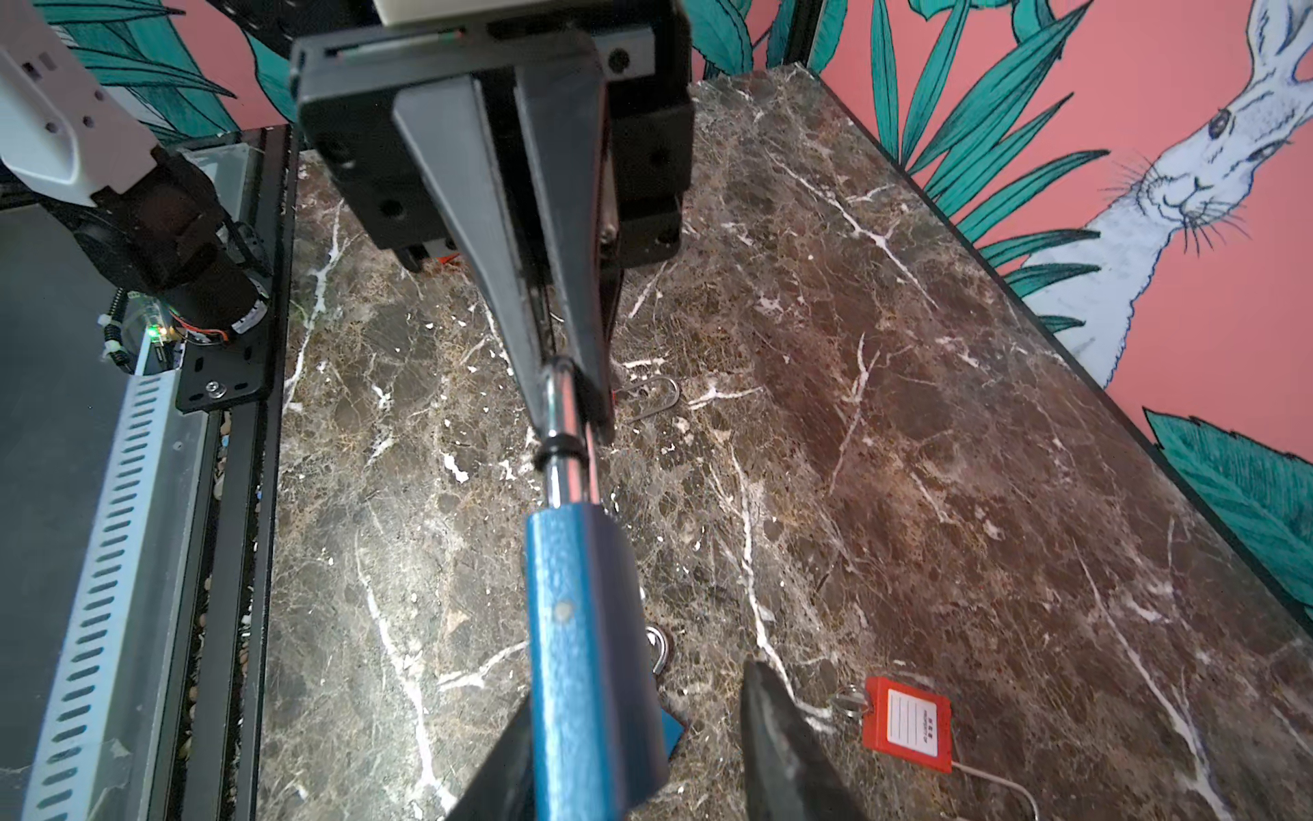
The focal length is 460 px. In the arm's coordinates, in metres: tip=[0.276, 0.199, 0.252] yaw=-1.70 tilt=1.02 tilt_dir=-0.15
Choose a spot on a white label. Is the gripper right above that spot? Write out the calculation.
White label: at (913, 713)
Where the gripper would land: (646, 687)
Offset right in the image ≈ 0.175 m
Offset up in the image ≈ -0.001 m
Image right, in the arm's axes = (cos(yaw), sin(yaw)) = (cos(-1.70), sin(-1.70)) = (-0.129, -0.992)
Image up, in the arm's axes = (-sin(yaw), cos(yaw)) = (0.992, -0.129)
Move = offset right · image right + offset up · image up = 0.175 · (-0.129, -0.992) + (-0.001) · (0.992, -0.129) = (-0.024, -0.173) m
Target = tip + move = (0.276, 0.199) + (-0.024, -0.173) = (0.252, 0.026) m
Distance to move = √((-0.024)² + (-0.173)²) = 0.175 m
Lined up (within 0.02 m)? 0.175 ≥ 0.02, so no
